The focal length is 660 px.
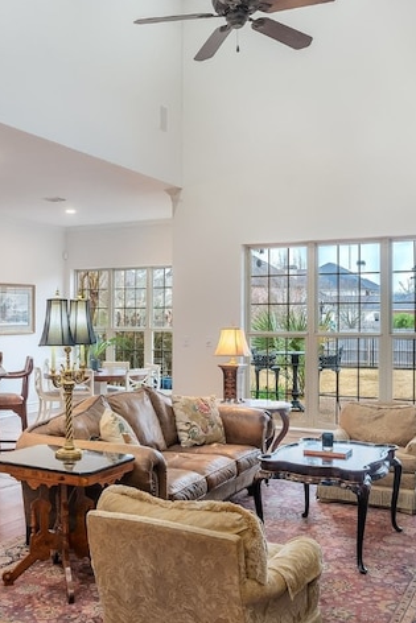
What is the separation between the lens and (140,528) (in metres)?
2.36

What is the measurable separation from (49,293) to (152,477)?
740 centimetres

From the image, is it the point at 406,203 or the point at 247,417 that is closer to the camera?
the point at 247,417

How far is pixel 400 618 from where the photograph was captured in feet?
10.8

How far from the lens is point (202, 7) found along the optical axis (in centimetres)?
792

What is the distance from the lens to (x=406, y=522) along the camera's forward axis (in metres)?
4.87

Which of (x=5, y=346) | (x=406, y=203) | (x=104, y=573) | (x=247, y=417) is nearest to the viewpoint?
(x=104, y=573)

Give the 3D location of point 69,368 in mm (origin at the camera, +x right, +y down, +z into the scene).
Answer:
(-764, 316, 3524)

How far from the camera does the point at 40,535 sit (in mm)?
3524

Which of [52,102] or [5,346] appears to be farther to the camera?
[5,346]

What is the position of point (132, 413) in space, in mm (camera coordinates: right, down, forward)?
(-556, 748, 4720)

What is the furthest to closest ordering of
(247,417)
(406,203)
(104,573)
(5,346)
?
(5,346) → (406,203) → (247,417) → (104,573)

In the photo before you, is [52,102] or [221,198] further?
[221,198]

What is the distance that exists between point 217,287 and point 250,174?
1340mm

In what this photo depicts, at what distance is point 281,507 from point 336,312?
9.19 feet

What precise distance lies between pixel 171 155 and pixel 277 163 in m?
1.24

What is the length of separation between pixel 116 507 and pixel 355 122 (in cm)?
577

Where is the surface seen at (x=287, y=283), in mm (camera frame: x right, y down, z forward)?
(884, -318, 7643)

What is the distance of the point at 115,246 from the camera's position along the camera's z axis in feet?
35.1

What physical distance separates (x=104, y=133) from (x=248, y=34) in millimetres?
2304

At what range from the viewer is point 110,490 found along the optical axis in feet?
8.42

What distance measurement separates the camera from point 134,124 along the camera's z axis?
6923 mm

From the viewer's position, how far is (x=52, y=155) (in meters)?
6.08
